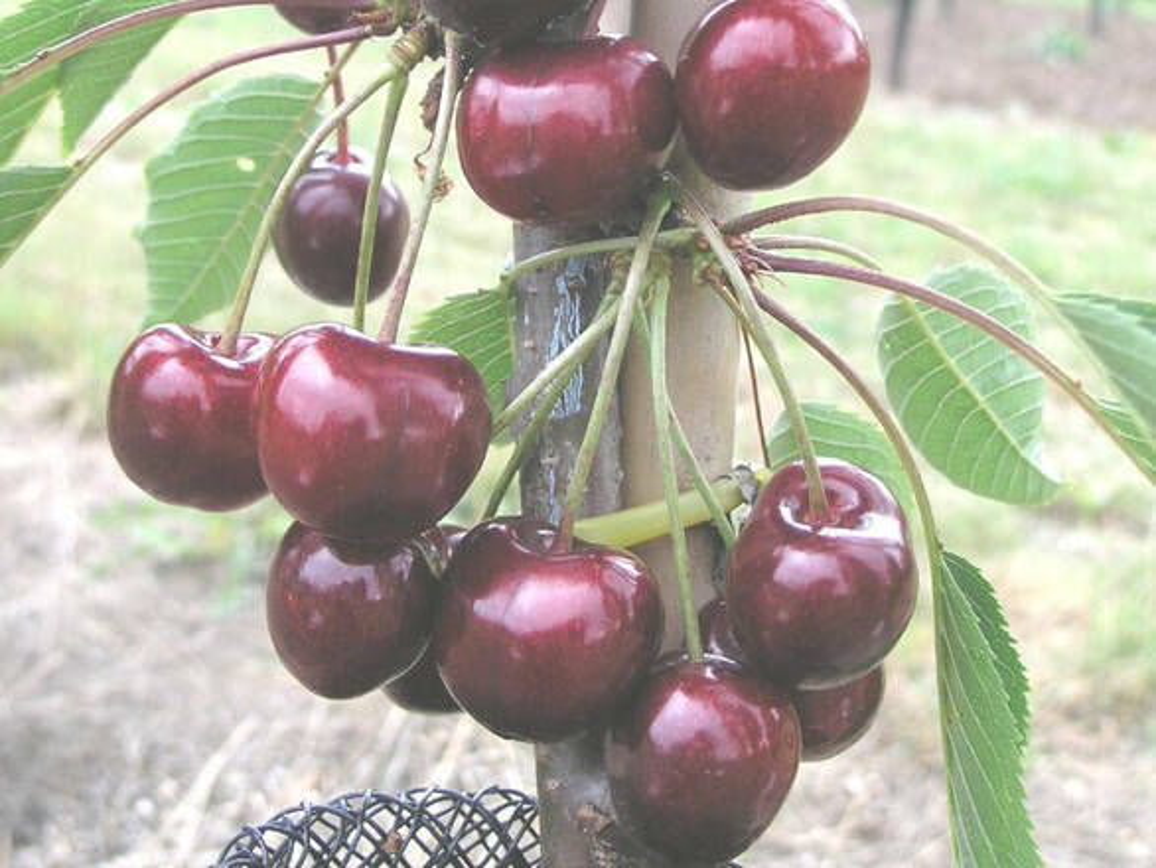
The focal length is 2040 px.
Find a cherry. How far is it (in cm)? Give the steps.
Pixel: (367, 433)
Edge pixels: (259, 405), (482, 458)
Size in pixels = √((482 - 259)² + (458 - 405)²) = 229 px
Actual size ≈ 2.6 cm
Depth = focal length × actual size / size in pixels = 2040 × 2.6 / 229 = 23.2 cm
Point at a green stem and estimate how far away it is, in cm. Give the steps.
Pixel: (667, 468)
Edge pixels: (655, 287), (695, 661)
Size in pixels = √((695 - 655)² + (661 - 287)²) = 376 px
Actual size ≈ 4.4 cm
Depth = focal length × actual size / size in pixels = 2040 × 4.4 / 376 = 23.9 cm
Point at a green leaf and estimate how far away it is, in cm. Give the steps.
Pixel: (219, 192)
Edge pixels: (152, 322), (279, 75)
Size in pixels = √((279 - 152)² + (322 - 75)²) = 278 px
Actual size ≈ 4.4 cm
Depth = focal length × actual size / size in pixels = 2040 × 4.4 / 278 = 32.3 cm
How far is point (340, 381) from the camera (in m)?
0.228
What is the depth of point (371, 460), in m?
0.228
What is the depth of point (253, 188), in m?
0.327
